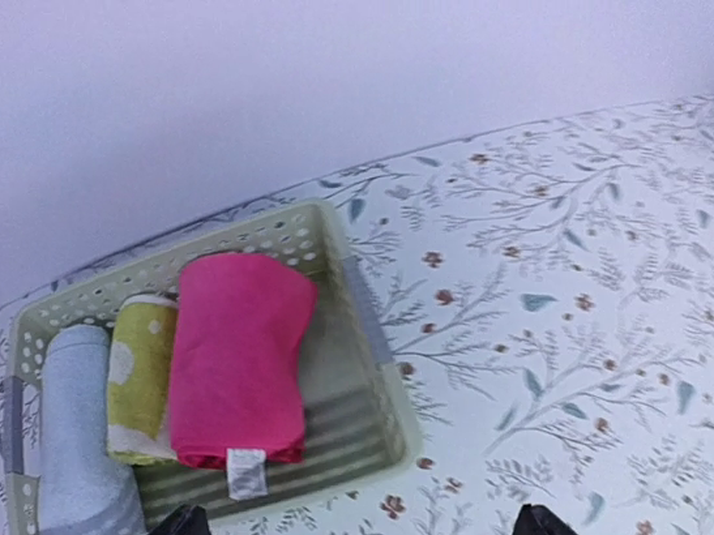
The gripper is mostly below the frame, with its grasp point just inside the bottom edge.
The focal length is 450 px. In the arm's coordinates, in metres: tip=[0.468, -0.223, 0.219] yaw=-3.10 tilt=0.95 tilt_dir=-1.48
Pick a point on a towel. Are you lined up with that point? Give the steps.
Towel: pixel (90, 501)
Where the gripper would land if lowered vertically: (385, 532)
Offset right in the image ≈ -0.200 m
Offset up in the image ≈ 0.003 m
Image right, in the arm's axes = (cos(yaw), sin(yaw)) = (cos(-3.10), sin(-3.10)) = (-0.999, -0.042)
Image up, in the arm's axes = (-sin(yaw), cos(yaw)) = (0.042, -0.999)
Move = offset right × image right + offset up × image up = -0.200 × (-0.999, -0.042) + 0.003 × (0.042, -0.999) = (0.200, 0.005) m
Target = tip + move = (0.468, -0.223) + (0.200, 0.005) = (0.668, -0.218) m
Length of the move = √(0.200² + 0.005²) = 0.200 m
Lined up (within 0.02 m)? 0.200 ≥ 0.02, so no
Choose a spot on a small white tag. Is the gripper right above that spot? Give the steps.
Small white tag: pixel (247, 463)
Where the gripper would land if lowered vertically: (385, 532)
Offset right in the image ≈ -0.086 m
Offset up in the image ≈ 0.042 m
Image right, in the arm's axes = (cos(yaw), sin(yaw)) = (cos(-3.10), sin(-3.10)) = (-0.999, -0.042)
Image up, in the arm's axes = (-sin(yaw), cos(yaw)) = (0.042, -0.999)
Move = offset right × image right + offset up × image up = -0.086 × (-0.999, -0.042) + 0.042 × (0.042, -0.999) = (0.088, -0.038) m
Target = tip + move = (0.468, -0.223) + (0.088, -0.038) = (0.556, -0.261) m
Length of the move = √(0.088² + (-0.038)²) = 0.096 m
Lined up (within 0.02 m)? 0.096 ≥ 0.02, so no
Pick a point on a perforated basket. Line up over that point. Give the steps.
Perforated basket: pixel (362, 429)
Where the gripper would land if lowered vertically: (385, 532)
Offset right in the image ≈ -0.017 m
Offset up in the image ≈ 0.076 m
Image right, in the arm's axes = (cos(yaw), sin(yaw)) = (cos(-3.10), sin(-3.10)) = (-0.999, -0.042)
Image up, in the arm's axes = (-sin(yaw), cos(yaw)) = (0.042, -0.999)
Move = offset right × image right + offset up × image up = -0.017 × (-0.999, -0.042) + 0.076 × (0.042, -0.999) = (0.020, -0.075) m
Target = tip + move = (0.468, -0.223) + (0.020, -0.075) = (0.488, -0.298) m
Length of the move = √(0.020² + (-0.075)²) = 0.078 m
Already lined up (within 0.02 m)? 0.078 ≥ 0.02, so no
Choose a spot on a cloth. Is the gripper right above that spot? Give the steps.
Cloth: pixel (247, 305)
Where the gripper would land if lowered vertically: (385, 532)
Offset right in the image ≈ -0.092 m
Offset up in the image ≈ 0.149 m
Image right, in the arm's axes = (cos(yaw), sin(yaw)) = (cos(-3.10), sin(-3.10)) = (-0.999, -0.042)
Image up, in the arm's axes = (-sin(yaw), cos(yaw)) = (0.042, -0.999)
Move = offset right × image right + offset up × image up = -0.092 × (-0.999, -0.042) + 0.149 × (0.042, -0.999) = (0.098, -0.145) m
Target = tip + move = (0.468, -0.223) + (0.098, -0.145) = (0.566, -0.368) m
Length of the move = √(0.098² + (-0.145)²) = 0.175 m
Lined up (within 0.02 m)? 0.175 ≥ 0.02, so no
